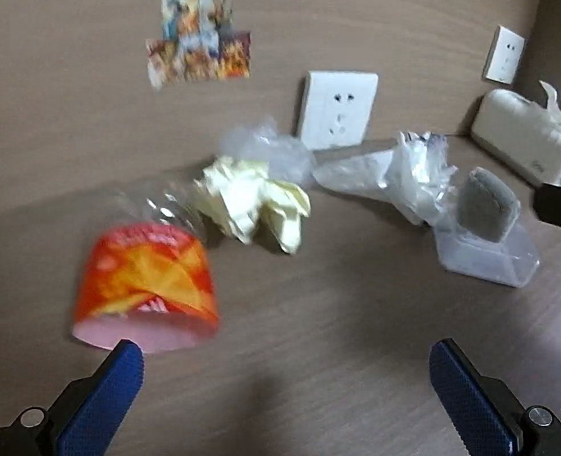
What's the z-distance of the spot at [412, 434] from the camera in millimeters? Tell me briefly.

149 millimeters from the camera.

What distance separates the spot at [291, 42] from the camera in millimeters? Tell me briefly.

271 millimeters.

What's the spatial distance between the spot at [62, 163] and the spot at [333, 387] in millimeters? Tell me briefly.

Just about 257 millimeters.

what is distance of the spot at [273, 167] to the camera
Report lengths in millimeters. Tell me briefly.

Depth: 254 millimeters.

